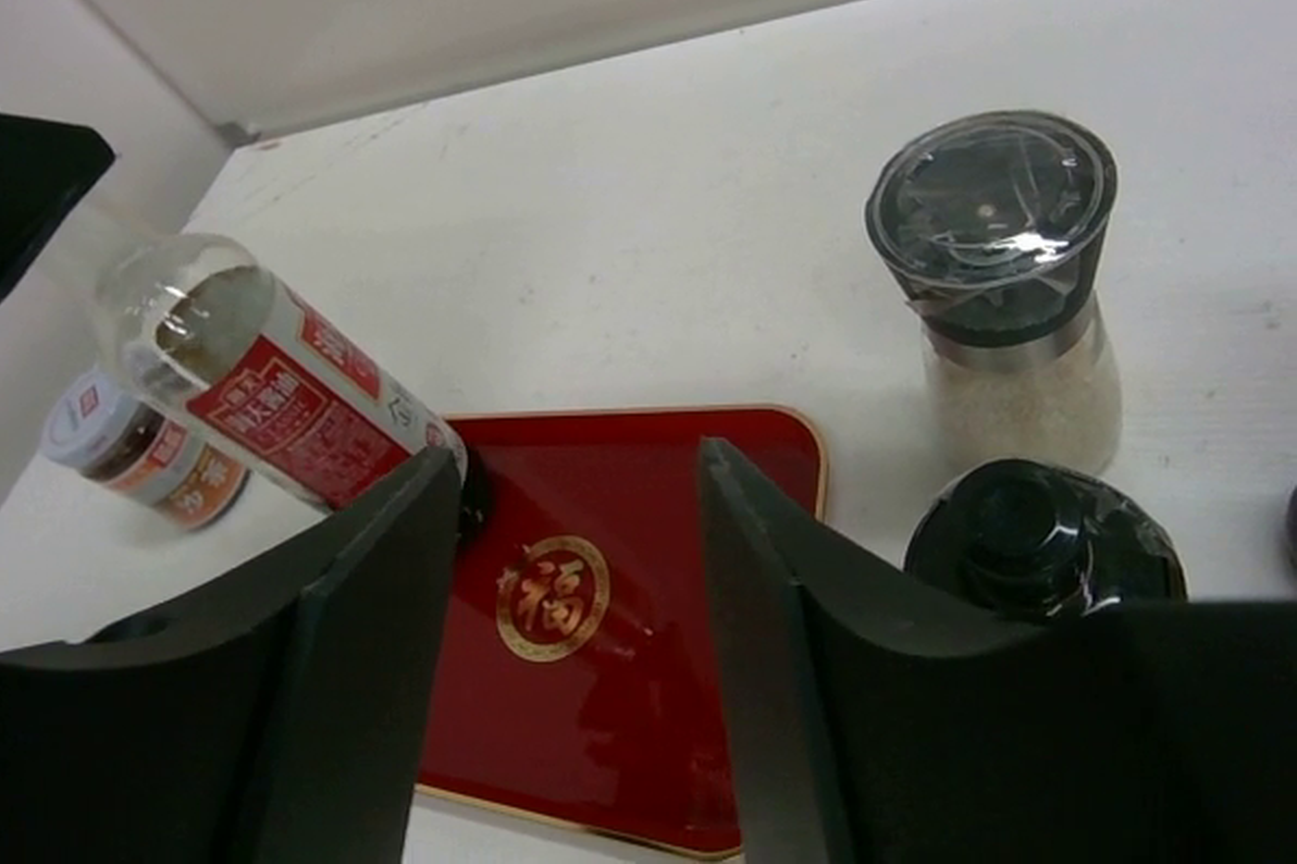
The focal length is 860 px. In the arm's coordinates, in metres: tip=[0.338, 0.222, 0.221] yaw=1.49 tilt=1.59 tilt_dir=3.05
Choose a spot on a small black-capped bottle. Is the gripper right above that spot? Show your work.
Small black-capped bottle: pixel (1028, 538)
Where the gripper would land: (858, 757)
Offset right in the image ~ 0.068 m
Offset up in the image ~ -0.004 m
Image right, in the arm's axes = (cos(yaw), sin(yaw)) = (cos(1.49), sin(1.49)) = (0.081, 0.997)
Image up, in the arm's axes = (-sin(yaw), cos(yaw)) = (-0.997, 0.081)
Move = offset right * image right + offset up * image up = 0.068 * (0.081, 0.997) + (-0.004) * (-0.997, 0.081) = (0.009, 0.067) m
Goal = tip + move = (0.338, 0.222) + (0.009, 0.067) = (0.347, 0.289) m
Distance to move = sqrt(0.009**2 + 0.067**2) = 0.068 m
Lined up (within 0.02 m)? 0.068 >= 0.02, so no
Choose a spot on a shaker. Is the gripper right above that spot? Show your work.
Shaker: pixel (989, 210)
Where the gripper would land: (858, 757)
Offset right in the image ~ 0.086 m
Offset up in the image ~ 0.088 m
Image right, in the arm's axes = (cos(yaw), sin(yaw)) = (cos(1.49), sin(1.49)) = (0.081, 0.997)
Image up, in the arm's axes = (-sin(yaw), cos(yaw)) = (-0.997, 0.081)
Move = offset right * image right + offset up * image up = 0.086 * (0.081, 0.997) + 0.088 * (-0.997, 0.081) = (-0.081, 0.093) m
Goal = tip + move = (0.338, 0.222) + (-0.081, 0.093) = (0.257, 0.315) m
Distance to move = sqrt((-0.081)**2 + 0.093**2) = 0.123 m
Lined up (within 0.02 m)? 0.123 >= 0.02, so no
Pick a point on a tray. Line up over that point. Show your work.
Tray: pixel (573, 706)
Where the gripper would land: (858, 757)
Offset right in the image ~ -0.105 m
Offset up in the image ~ 0.032 m
Image right, in the arm's axes = (cos(yaw), sin(yaw)) = (cos(1.49), sin(1.49)) = (0.081, 0.997)
Image up, in the arm's axes = (-sin(yaw), cos(yaw)) = (-0.997, 0.081)
Move = offset right * image right + offset up * image up = -0.105 * (0.081, 0.997) + 0.032 * (-0.997, 0.081) = (-0.040, -0.102) m
Goal = tip + move = (0.338, 0.222) + (-0.040, -0.102) = (0.298, 0.120) m
Distance to move = sqrt((-0.040)**2 + (-0.102)**2) = 0.110 m
Lined up before moving (within 0.02 m)? 0.110 >= 0.02, so no
